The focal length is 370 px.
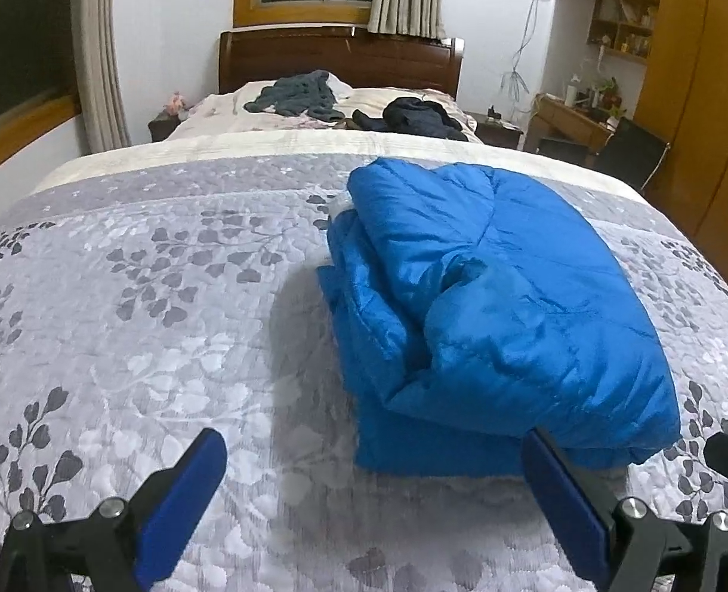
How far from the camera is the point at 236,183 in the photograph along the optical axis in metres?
0.535

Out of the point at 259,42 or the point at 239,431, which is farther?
the point at 259,42

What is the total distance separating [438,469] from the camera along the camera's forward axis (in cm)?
20.3

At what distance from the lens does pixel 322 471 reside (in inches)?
8.91

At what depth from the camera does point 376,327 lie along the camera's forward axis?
181 mm

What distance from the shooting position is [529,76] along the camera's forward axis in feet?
8.517

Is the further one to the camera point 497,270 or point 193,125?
point 193,125

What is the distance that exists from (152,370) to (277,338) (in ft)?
0.381

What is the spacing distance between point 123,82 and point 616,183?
9.255 ft

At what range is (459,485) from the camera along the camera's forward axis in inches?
8.79

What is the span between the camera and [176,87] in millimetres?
2502

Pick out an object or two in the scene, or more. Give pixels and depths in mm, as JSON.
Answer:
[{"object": "wooden headboard", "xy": [342, 57], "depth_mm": 2442}, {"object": "blue puffy jacket", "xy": [497, 311], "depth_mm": 152}, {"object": "grey floral bedspread", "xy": [102, 311], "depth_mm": 319}]

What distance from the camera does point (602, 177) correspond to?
78.8 centimetres

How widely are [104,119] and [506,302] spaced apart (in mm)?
2410

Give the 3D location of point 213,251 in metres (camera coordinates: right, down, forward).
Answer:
(-0.174, -0.054, 0.399)

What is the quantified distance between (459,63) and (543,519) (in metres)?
3.129

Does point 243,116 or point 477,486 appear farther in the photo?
point 243,116

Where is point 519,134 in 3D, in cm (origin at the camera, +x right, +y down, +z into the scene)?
(124.5, -135.1, 260.0)
